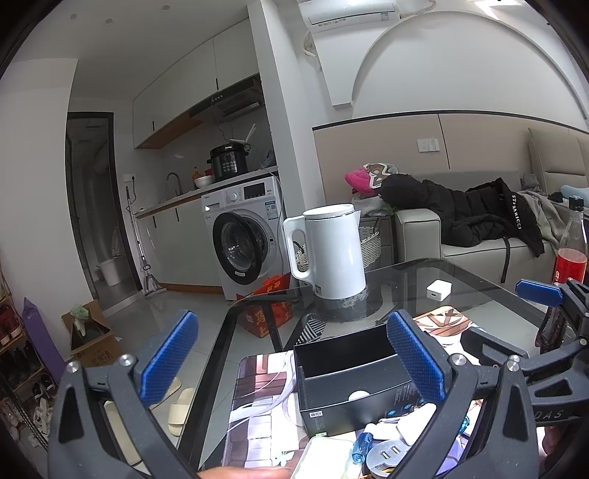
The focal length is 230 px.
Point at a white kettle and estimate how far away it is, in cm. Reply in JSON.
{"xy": [330, 228], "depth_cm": 52.1}
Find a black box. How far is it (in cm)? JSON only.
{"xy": [338, 366], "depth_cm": 30.7}
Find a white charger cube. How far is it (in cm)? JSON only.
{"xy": [438, 290], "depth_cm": 42.9}
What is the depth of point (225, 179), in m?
1.503
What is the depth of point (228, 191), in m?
1.412
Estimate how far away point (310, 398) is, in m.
0.265
